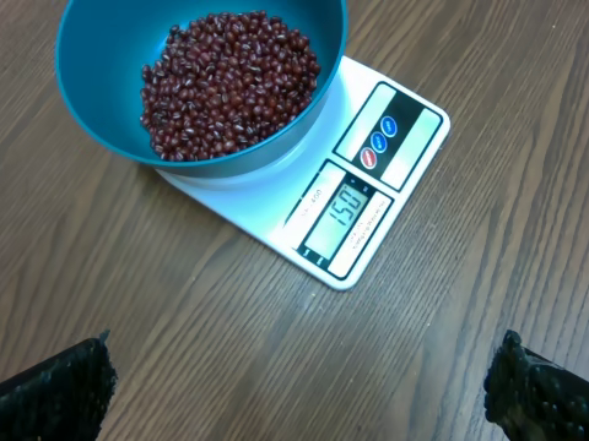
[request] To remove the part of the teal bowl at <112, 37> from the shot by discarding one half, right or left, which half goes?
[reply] Left.
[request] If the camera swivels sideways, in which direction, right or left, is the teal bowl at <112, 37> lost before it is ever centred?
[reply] Right.
